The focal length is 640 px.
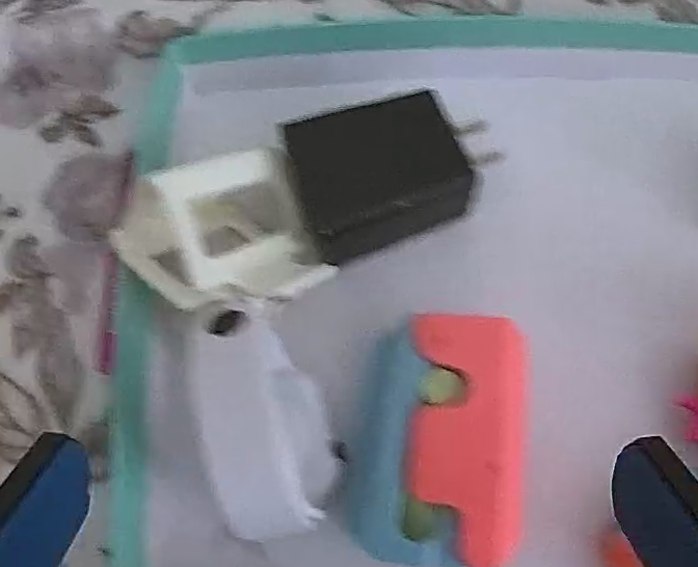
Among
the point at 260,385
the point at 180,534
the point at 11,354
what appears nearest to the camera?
the point at 260,385

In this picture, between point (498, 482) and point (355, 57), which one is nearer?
point (498, 482)

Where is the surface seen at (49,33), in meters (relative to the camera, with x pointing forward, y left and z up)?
(0.239, 0.129, 0.106)

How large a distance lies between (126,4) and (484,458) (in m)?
0.23

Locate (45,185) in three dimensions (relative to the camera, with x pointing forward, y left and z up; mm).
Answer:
(228, 119, 37)

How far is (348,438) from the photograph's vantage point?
0.19 metres

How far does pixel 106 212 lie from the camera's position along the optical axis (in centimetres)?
22.3

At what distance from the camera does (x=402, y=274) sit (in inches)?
8.05

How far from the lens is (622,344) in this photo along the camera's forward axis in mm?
192

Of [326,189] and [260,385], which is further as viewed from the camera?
[326,189]

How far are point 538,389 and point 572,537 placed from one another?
0.05 metres

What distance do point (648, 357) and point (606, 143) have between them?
0.08 meters

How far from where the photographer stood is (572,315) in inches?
7.74

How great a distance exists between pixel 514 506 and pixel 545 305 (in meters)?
0.07

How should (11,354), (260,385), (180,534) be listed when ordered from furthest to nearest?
(11,354), (180,534), (260,385)

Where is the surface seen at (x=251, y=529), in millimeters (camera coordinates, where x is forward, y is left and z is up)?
(151, 24, -62)

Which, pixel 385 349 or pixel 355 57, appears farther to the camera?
pixel 355 57

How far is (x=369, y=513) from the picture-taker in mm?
164

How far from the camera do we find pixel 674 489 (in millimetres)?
86

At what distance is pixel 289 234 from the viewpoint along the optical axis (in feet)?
0.62

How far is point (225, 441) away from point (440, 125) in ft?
0.37

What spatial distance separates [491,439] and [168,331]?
0.11 m

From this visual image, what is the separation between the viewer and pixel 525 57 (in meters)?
0.22
